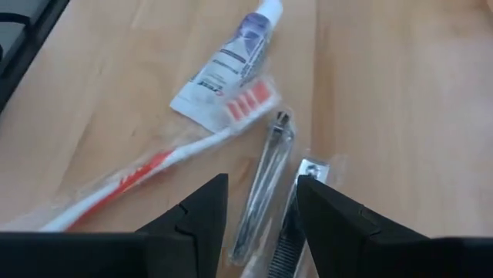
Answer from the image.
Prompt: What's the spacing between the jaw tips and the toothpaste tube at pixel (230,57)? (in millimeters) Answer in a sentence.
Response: The toothpaste tube at pixel (230,57) is 89 mm away.

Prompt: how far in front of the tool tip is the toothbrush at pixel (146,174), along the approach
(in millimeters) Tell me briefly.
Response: About 28 mm along the axis.

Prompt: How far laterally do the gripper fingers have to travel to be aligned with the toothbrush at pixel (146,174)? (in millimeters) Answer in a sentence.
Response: It's 65 mm to the left.

